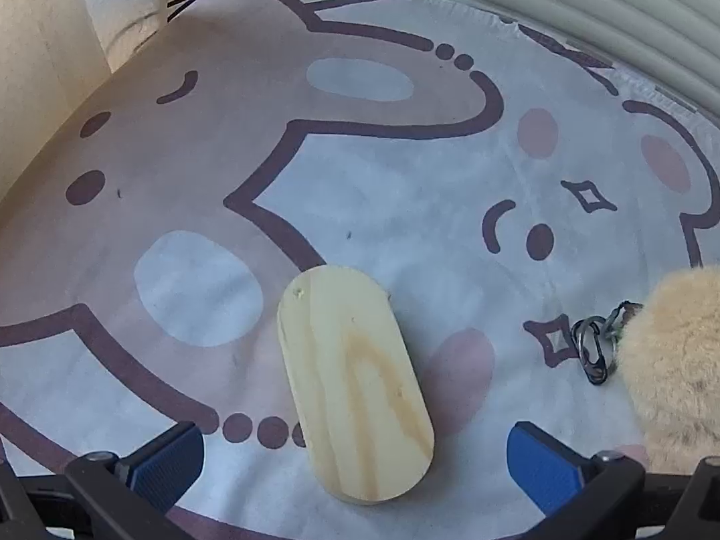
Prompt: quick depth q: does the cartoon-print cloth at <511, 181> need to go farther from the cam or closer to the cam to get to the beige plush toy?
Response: closer

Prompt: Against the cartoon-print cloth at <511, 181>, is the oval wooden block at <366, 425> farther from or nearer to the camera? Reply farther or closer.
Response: closer

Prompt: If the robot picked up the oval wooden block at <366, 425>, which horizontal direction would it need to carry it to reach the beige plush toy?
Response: right

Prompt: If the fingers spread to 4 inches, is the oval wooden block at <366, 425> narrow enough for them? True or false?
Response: true

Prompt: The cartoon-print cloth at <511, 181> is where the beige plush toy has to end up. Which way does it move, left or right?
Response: left

